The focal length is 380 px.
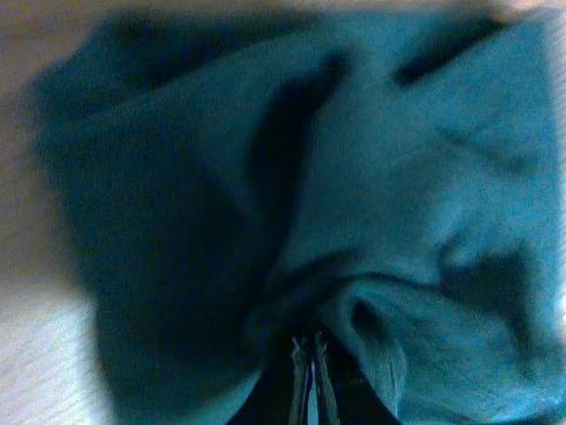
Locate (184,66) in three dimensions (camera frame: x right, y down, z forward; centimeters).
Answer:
(-2.7, -4.0, 10.9)

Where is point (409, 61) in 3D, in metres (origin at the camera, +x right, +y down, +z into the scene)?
(0.044, -0.052, 0.128)

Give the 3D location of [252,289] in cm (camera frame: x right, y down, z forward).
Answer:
(-0.9, 2.5, 12.3)

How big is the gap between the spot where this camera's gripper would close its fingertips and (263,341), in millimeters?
31

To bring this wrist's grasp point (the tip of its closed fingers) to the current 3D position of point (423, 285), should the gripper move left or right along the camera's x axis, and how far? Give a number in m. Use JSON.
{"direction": "right", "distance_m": 0.047}

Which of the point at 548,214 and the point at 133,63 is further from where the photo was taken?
the point at 548,214

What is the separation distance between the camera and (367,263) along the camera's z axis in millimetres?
130

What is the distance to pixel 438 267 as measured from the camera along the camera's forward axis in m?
0.144

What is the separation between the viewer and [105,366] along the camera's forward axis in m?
0.117

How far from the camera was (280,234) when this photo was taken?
0.400ft

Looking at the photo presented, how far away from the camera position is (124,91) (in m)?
0.106

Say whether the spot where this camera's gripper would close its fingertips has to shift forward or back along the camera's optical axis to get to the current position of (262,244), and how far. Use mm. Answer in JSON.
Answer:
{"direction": "forward", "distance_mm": 27}

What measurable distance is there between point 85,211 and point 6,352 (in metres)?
0.043

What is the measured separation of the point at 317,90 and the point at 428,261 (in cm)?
7.5

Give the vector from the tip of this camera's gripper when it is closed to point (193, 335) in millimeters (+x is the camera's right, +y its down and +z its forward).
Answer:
(-34, 5, 27)

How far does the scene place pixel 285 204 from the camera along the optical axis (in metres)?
0.121

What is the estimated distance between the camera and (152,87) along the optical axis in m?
0.107

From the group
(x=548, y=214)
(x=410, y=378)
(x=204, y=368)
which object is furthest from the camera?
(x=548, y=214)

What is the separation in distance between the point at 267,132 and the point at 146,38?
40 mm

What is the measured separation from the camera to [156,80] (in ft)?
0.352

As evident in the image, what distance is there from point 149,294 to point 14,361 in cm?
3.8

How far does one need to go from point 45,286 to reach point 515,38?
0.182 m

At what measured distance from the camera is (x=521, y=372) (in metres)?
0.165

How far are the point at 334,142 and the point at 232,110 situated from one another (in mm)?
33

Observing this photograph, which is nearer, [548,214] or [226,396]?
[226,396]

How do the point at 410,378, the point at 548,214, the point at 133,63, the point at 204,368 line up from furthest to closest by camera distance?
1. the point at 548,214
2. the point at 410,378
3. the point at 204,368
4. the point at 133,63

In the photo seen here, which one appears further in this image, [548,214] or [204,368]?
[548,214]
